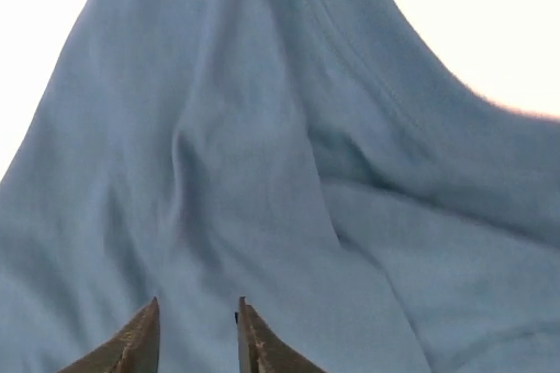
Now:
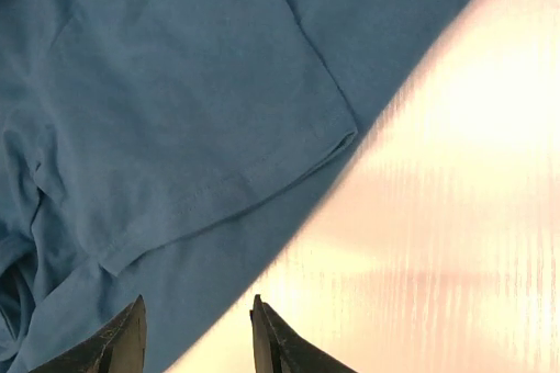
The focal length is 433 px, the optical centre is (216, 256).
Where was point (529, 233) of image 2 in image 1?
out of view
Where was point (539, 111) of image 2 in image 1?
out of view
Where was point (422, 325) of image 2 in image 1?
out of view
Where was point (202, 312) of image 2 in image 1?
out of view
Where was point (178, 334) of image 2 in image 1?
out of view
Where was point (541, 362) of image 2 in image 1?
out of view
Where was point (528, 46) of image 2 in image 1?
out of view
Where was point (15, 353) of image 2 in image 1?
out of view
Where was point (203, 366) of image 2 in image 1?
out of view
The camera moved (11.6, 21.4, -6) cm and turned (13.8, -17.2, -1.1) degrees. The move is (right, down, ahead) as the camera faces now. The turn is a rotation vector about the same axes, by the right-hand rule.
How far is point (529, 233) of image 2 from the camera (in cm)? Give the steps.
Match in image 1: out of view, so can't triangulate
Depth ≈ 19.1 cm
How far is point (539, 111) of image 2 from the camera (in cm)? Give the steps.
Match in image 1: out of view, so can't triangulate
Depth ≈ 18.1 cm
